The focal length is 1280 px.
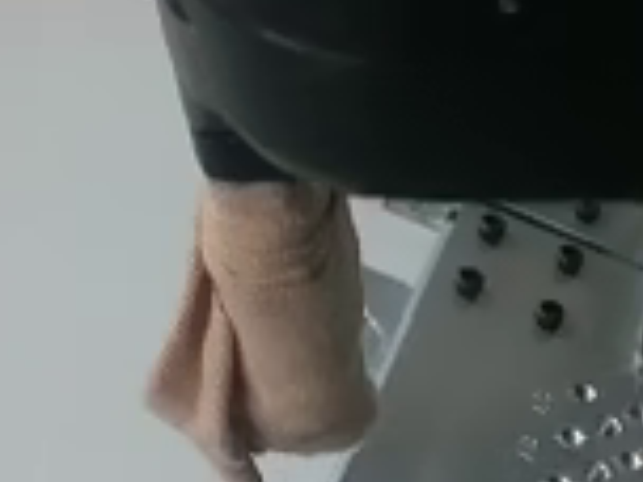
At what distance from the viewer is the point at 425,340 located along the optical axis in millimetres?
416

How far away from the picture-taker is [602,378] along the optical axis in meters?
0.419

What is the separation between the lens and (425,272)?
1.437 ft

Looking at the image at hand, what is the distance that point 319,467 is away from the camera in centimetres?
37.6

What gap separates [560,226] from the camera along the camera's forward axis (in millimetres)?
467

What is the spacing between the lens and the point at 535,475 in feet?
1.268

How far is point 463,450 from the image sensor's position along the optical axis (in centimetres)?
38.8

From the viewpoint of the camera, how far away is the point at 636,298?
0.448 metres

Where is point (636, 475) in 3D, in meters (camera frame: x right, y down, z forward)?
(0.099, 0.074, 0.394)

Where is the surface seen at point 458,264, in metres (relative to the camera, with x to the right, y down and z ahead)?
(0.047, 0.008, 0.443)

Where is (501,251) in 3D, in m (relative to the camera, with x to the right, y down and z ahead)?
(0.063, 0.004, 0.451)

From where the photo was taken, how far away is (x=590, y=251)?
46.1cm
